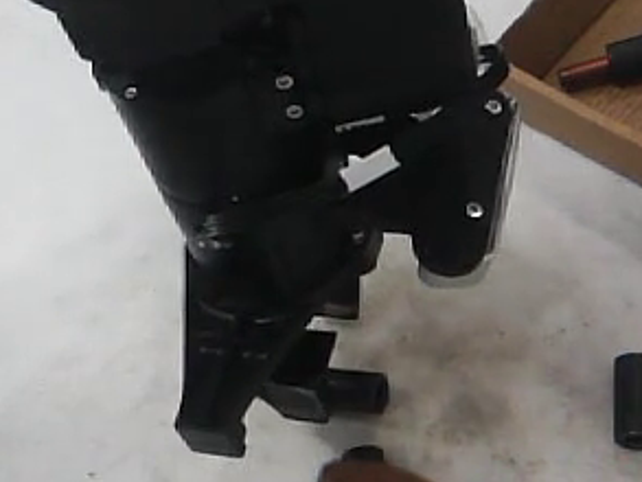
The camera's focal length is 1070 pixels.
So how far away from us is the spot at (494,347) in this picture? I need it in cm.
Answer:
45.2 cm
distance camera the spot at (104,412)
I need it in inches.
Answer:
20.0 in
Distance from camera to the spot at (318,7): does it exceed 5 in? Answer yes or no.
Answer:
yes
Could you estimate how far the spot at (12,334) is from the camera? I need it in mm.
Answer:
555 mm
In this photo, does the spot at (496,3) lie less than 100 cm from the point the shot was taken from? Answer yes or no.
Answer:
yes
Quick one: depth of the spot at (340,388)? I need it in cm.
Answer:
45.0 cm
